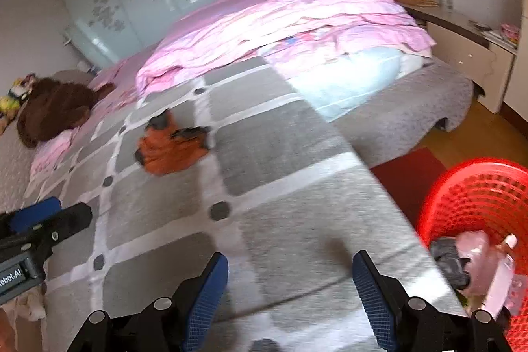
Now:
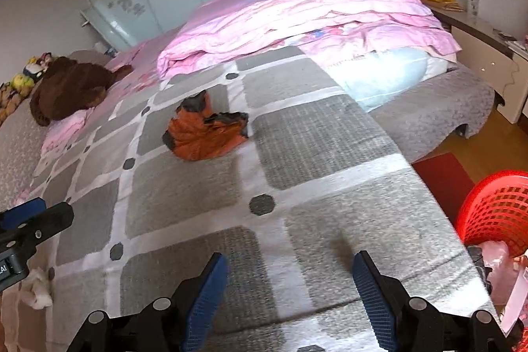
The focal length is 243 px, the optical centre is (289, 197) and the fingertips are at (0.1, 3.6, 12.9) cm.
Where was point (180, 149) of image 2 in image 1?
[150, 165]
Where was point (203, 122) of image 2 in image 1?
[169, 138]
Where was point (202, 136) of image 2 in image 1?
[168, 152]
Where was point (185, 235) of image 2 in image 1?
[155, 243]
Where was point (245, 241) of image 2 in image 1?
[205, 245]
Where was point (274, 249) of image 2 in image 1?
[230, 250]
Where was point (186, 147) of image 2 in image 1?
[155, 163]
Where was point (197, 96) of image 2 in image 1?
[161, 115]
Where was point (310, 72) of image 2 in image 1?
[271, 81]
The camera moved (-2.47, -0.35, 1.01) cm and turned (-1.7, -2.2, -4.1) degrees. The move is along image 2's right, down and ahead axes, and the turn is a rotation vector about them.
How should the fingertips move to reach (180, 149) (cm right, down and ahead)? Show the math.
Same point in image 1: (150, 165)
Lens distortion: too large to triangulate
Depth by eye ≈ 18.5 cm
Right of the camera ≈ -9.1 cm
Down from the camera ≈ -4.0 cm
From the fingertips = (right, down, depth) − fingertips = (-9.1, -4.0, 18.5) − (0.1, 3.6, 12.9) = (-9.2, -7.6, 5.6) cm
Between the fingers? no
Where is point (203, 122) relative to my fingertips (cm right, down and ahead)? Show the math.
Same point in image 1: (169, 138)
Lens distortion: too large to triangulate
Depth by eye ≈ 18.7 cm
Right of the camera ≈ -7.2 cm
Down from the camera ≈ -6.3 cm
From the fingertips = (right, down, depth) − fingertips = (-7.2, -6.3, 18.7) − (0.1, 3.6, 12.9) = (-7.3, -9.9, 5.8) cm
Between the fingers? no
